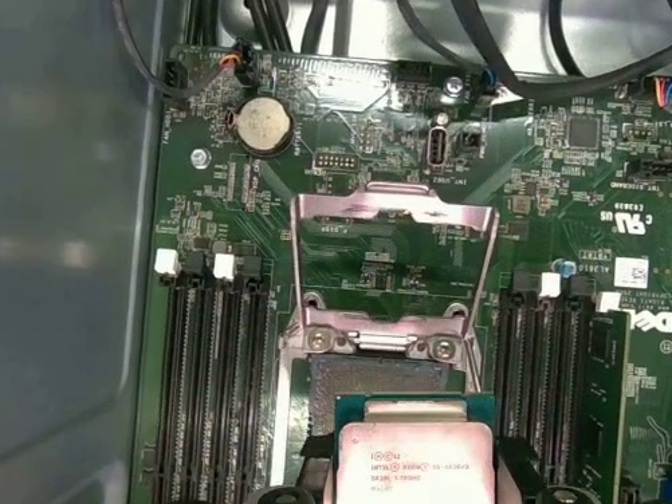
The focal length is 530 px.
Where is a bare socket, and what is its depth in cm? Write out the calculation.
Position in the image: (361, 374)
Edges: (308, 394), (464, 390)
Apparent size = √((464 − 308)² + (394 − 390)²) = 156 px
Physical size ≈ 5.9 cm
Depth = focal length × physical size / apparent size = 530 × 5.9 / 156 = 20.0 cm
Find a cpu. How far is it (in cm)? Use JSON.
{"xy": [413, 480], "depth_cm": 14.1}
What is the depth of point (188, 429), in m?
0.199
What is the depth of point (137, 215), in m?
0.196
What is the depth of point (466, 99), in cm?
20.7
